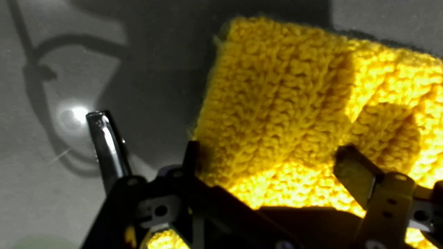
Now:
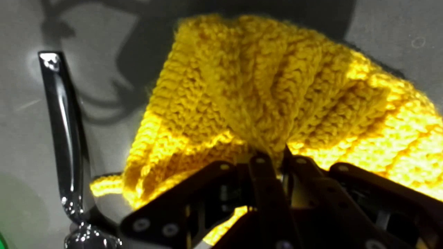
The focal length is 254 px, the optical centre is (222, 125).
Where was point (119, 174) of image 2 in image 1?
hidden
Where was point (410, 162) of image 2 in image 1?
out of view
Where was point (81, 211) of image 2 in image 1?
out of view
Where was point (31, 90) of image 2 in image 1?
[81, 154]
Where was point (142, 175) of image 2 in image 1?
hidden
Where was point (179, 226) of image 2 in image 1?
on the gripper
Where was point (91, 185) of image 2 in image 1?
[150, 242]
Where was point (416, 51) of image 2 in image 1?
out of view
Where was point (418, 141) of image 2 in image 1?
out of view
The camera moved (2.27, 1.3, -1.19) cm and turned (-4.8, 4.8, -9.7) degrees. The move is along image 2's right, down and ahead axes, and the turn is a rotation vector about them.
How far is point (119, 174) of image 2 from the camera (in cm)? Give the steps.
Same point in image 1: hidden, so can't triangulate
Estimated depth ~ 21.6 cm
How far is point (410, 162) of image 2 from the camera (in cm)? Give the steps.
Same point in image 1: out of view, so can't triangulate
Estimated depth ~ 15.1 cm
